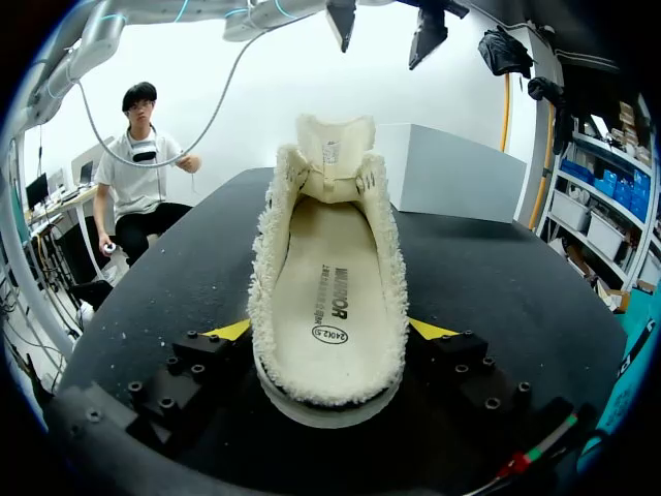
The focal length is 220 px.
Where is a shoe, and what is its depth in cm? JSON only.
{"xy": [326, 302], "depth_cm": 11.5}
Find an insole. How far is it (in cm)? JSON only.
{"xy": [334, 338], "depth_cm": 9.2}
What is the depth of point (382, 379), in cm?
6.7
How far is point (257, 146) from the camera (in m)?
1.197
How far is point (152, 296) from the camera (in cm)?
13.5
